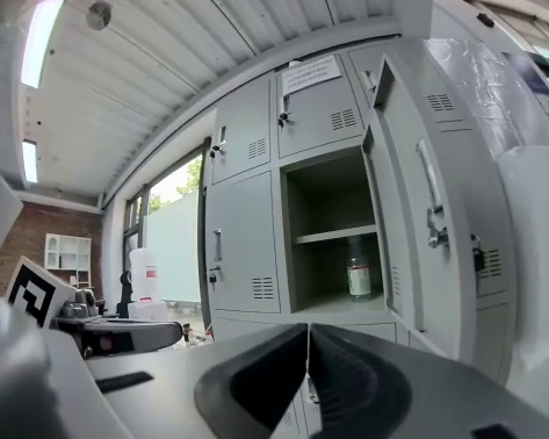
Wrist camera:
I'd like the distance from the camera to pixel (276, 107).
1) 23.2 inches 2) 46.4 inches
1) 23.2 inches
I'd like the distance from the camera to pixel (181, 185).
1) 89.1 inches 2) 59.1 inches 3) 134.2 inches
1) 89.1 inches
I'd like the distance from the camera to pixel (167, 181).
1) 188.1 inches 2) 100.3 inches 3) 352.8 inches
2) 100.3 inches
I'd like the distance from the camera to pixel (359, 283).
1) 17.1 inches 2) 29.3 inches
1) 17.1 inches
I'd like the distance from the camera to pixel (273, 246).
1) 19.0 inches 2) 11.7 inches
1) 19.0 inches
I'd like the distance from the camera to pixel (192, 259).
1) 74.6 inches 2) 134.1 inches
1) 74.6 inches
